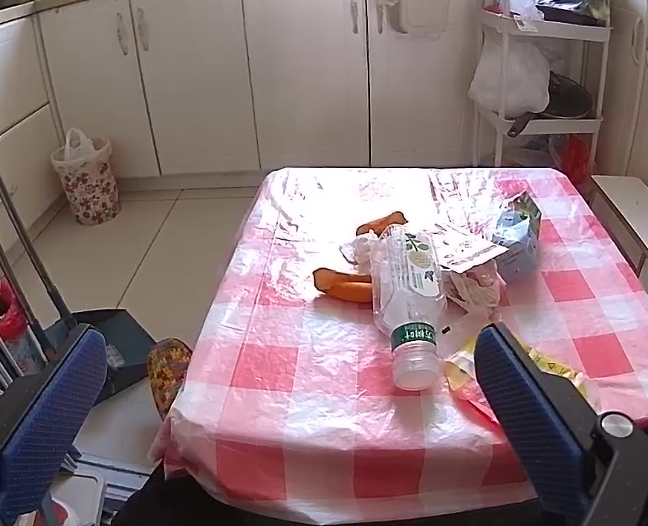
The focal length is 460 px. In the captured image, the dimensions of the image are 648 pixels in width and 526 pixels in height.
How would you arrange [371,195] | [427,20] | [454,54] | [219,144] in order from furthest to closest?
[219,144]
[454,54]
[427,20]
[371,195]

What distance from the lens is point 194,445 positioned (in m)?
0.351

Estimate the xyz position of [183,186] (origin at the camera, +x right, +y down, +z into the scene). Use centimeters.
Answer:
(-51.3, -27.5, 159.5)

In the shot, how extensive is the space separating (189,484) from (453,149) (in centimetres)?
132.8

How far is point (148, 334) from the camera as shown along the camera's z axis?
106.2 cm

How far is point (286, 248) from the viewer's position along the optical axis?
1.874ft

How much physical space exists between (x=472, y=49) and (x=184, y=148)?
39.94 inches

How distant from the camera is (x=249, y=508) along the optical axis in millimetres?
341

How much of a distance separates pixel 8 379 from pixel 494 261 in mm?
698

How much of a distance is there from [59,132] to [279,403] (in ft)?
5.007

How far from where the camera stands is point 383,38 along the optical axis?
124.8 centimetres

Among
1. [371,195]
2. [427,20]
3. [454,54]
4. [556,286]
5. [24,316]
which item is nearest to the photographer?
[556,286]

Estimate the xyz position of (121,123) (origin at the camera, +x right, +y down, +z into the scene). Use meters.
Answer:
(-0.711, -0.477, 1.440)

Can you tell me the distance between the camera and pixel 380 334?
447 millimetres

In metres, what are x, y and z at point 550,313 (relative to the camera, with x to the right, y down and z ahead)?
(0.245, 0.061, 0.453)

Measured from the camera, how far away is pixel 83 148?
52.30 inches

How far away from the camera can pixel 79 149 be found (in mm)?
1324

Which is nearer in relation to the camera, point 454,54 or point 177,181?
point 454,54

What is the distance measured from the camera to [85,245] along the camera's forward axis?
1353mm

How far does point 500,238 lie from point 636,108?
926mm

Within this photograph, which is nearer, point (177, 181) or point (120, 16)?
point (120, 16)

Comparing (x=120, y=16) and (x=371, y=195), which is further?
(x=120, y=16)

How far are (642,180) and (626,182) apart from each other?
0.100 m
